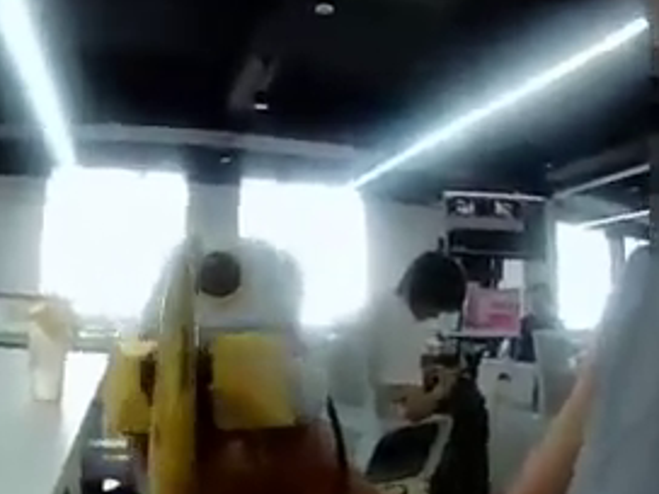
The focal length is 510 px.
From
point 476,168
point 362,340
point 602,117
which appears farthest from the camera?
point 476,168

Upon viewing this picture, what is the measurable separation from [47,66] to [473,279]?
126.09 inches

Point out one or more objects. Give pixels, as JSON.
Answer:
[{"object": "coffee pouch", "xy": [170, 429]}]

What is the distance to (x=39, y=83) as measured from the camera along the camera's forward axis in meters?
3.181

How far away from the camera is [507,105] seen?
3.730 m

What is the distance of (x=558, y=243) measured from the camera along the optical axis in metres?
5.700

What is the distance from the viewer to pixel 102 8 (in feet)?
8.791

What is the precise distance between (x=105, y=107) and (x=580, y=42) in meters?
3.789

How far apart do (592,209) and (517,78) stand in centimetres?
296.2

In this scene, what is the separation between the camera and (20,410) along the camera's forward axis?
68.0cm

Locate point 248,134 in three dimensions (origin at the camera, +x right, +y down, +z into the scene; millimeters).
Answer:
(-747, -1085, 4826)

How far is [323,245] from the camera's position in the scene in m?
5.517

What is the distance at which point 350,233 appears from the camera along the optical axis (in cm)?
564.6

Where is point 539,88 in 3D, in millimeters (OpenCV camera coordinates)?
(1589, -1145, 3426)

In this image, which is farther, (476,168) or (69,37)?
(476,168)

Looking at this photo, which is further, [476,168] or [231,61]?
[476,168]

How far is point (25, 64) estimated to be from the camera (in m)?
2.848

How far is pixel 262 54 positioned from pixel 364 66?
73.7 centimetres
